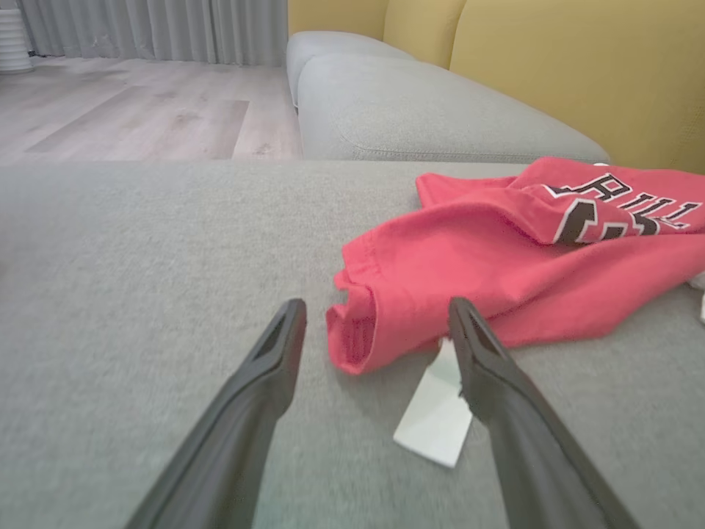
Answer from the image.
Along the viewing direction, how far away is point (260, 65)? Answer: approx. 328.5 cm
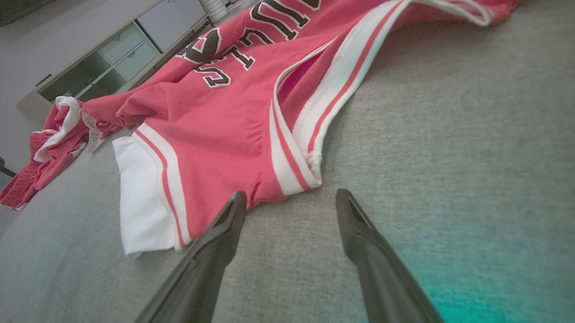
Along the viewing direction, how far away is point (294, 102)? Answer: approx. 13.6 cm
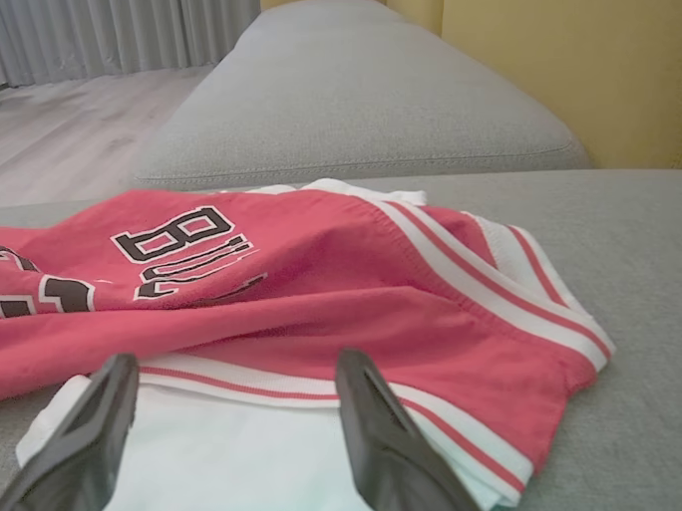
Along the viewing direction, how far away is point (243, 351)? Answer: approx. 19.3 cm
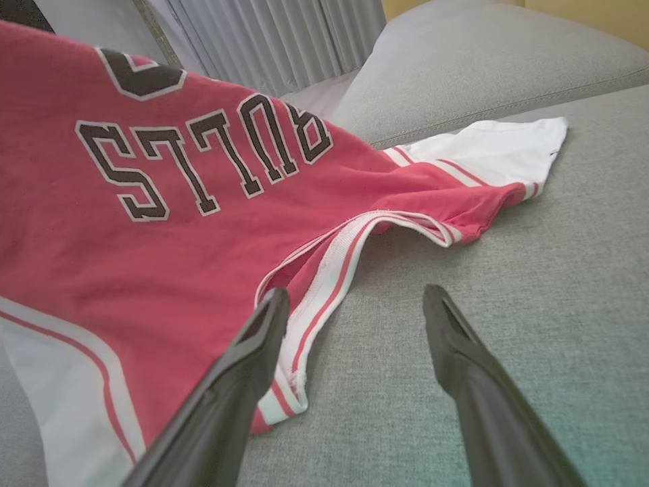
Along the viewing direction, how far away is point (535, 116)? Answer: approx. 31.3 cm
